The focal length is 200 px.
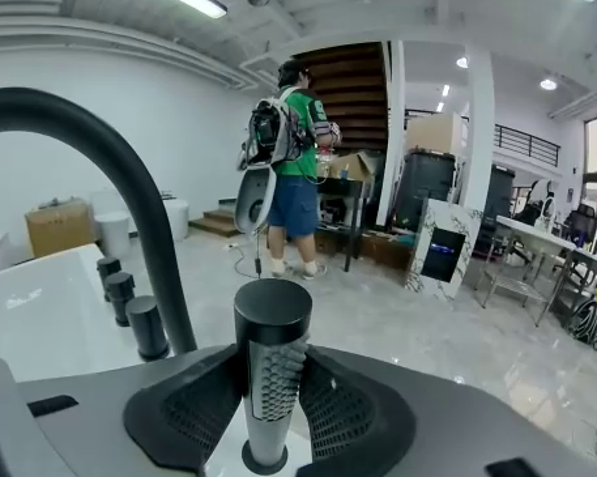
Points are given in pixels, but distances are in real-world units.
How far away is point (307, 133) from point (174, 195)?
2.515m

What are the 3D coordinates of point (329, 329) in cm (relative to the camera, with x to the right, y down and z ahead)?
(20.0, 55.0, 113.1)

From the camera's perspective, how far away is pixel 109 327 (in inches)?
9.00

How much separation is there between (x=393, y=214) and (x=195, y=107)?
3360mm

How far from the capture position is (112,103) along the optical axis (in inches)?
61.69

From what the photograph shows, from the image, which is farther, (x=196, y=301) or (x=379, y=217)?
(x=379, y=217)

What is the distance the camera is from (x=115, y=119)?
1.663 meters

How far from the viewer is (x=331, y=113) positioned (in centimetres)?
334.2

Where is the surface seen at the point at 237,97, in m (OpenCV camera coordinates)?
(-1.118, -2.804, 3.329)

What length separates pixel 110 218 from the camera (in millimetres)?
1518

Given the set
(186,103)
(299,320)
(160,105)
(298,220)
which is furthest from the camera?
(186,103)

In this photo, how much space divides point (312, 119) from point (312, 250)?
0.920 m

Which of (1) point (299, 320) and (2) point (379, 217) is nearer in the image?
(1) point (299, 320)

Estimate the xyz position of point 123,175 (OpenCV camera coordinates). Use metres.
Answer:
(-0.095, -0.037, 0.082)

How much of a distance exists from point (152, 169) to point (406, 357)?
3.432m

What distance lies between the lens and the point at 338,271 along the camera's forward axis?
6.289 feet

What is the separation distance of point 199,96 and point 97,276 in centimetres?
353.6

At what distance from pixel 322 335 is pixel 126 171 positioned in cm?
119.5

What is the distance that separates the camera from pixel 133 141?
1.959 m

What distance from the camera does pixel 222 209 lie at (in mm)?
3427

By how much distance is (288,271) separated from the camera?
1.767 metres

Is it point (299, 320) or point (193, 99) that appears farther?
point (193, 99)

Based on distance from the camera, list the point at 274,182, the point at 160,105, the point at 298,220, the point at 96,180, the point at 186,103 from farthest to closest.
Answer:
the point at 186,103
the point at 160,105
the point at 96,180
the point at 298,220
the point at 274,182
